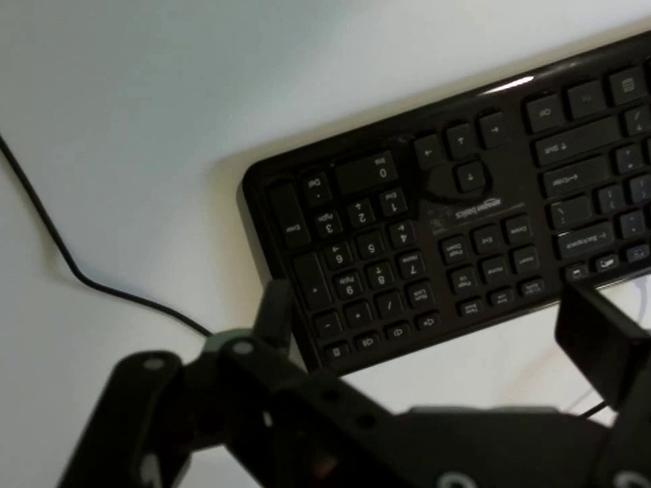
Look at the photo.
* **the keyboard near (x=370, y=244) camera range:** 0.281 m
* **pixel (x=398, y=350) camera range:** 0.297 m
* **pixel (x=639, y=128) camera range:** 0.278 m
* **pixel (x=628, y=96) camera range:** 0.274 m
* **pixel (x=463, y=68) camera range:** 0.279 m
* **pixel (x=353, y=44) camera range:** 0.271 m
